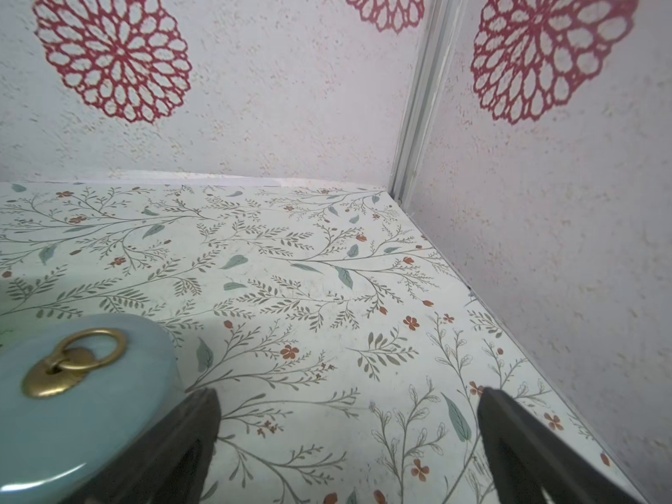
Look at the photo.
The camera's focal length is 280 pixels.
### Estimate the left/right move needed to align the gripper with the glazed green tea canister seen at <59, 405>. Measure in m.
left 0.112

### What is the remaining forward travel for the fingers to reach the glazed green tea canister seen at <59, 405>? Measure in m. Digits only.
0.008

